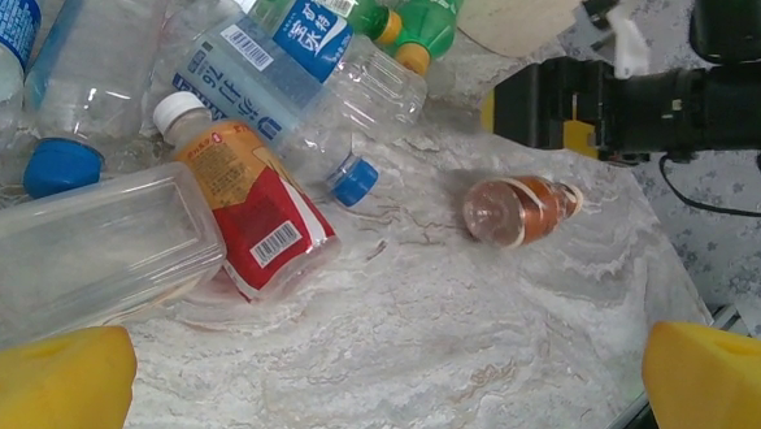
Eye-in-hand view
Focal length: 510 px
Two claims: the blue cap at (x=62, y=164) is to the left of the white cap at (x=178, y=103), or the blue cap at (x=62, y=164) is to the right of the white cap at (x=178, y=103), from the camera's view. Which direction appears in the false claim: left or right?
right
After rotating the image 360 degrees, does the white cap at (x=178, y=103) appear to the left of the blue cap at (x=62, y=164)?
no
